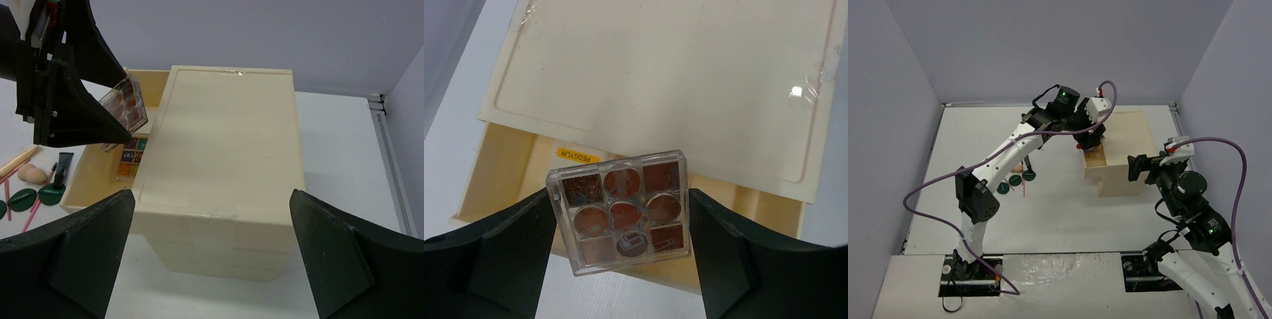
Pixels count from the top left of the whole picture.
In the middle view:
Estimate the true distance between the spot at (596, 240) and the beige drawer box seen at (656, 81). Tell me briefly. About 4.2 inches.
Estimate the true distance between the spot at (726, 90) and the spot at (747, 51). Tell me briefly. About 1.2 inches.
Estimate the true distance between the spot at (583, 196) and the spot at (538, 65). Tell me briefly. About 4.1 inches.
